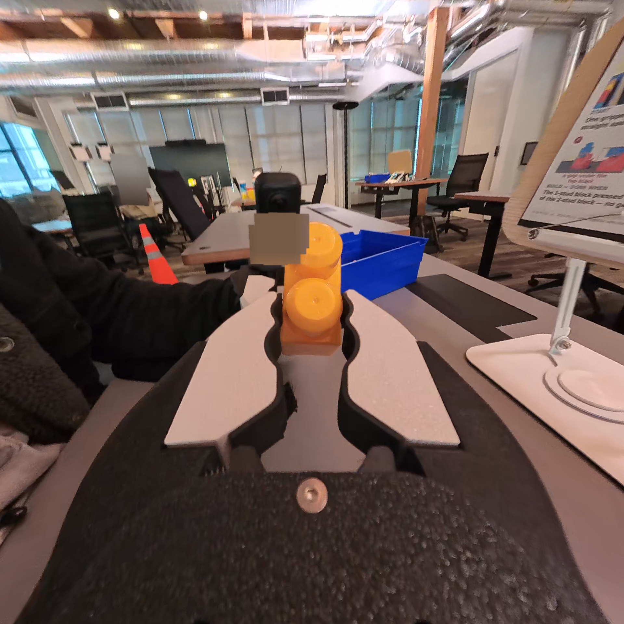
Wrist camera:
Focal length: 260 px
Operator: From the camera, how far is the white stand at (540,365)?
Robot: Around 340 mm.
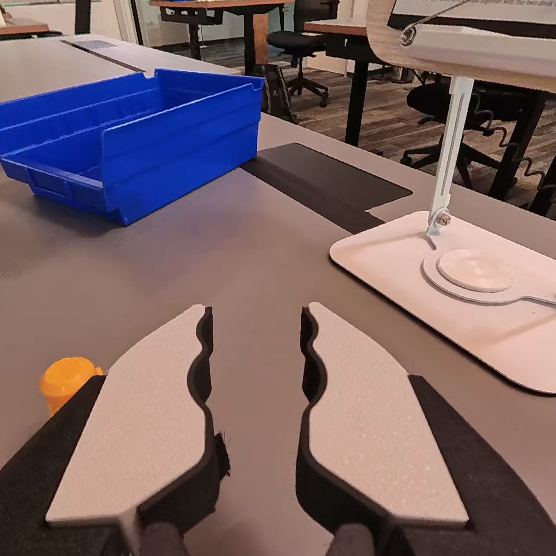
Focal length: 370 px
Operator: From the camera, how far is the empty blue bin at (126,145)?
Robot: Around 384 mm.
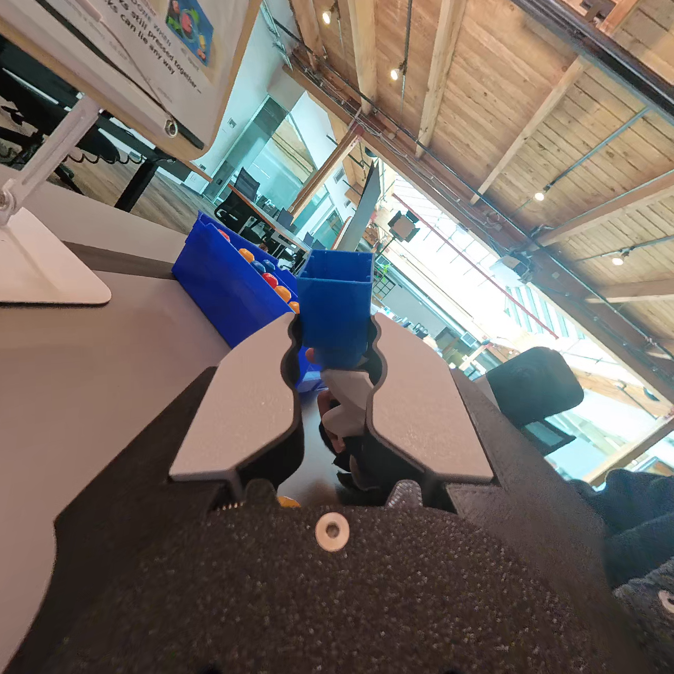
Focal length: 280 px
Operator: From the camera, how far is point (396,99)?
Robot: Around 4441 mm.
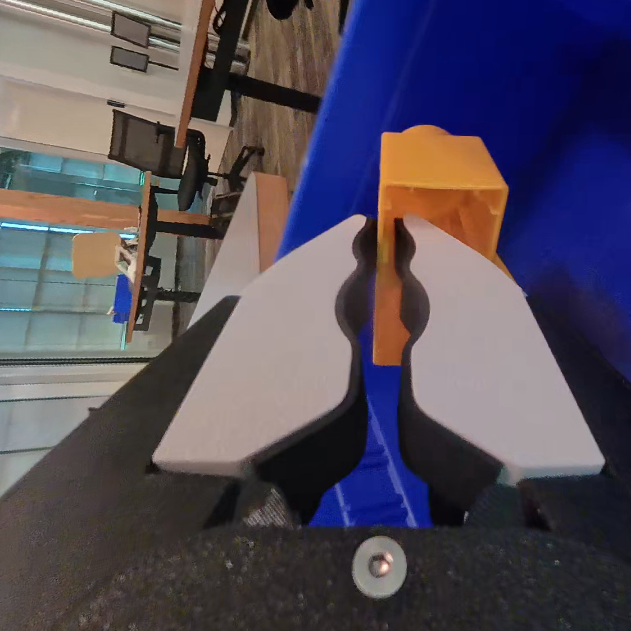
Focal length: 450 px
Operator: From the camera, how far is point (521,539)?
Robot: Around 53 mm.
